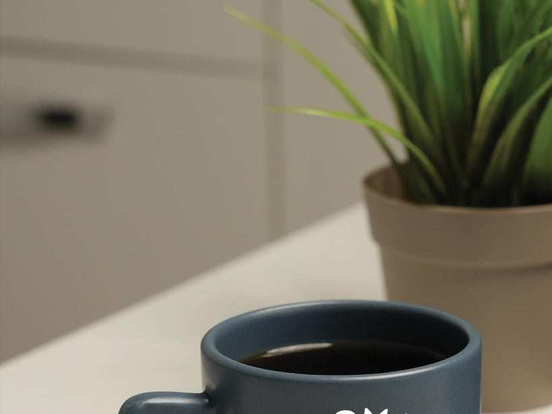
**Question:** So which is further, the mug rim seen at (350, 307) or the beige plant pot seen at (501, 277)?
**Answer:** the beige plant pot

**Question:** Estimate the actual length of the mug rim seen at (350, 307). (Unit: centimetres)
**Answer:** 8.0 centimetres

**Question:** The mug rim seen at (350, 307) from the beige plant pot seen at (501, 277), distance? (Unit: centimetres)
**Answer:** 14.0 centimetres

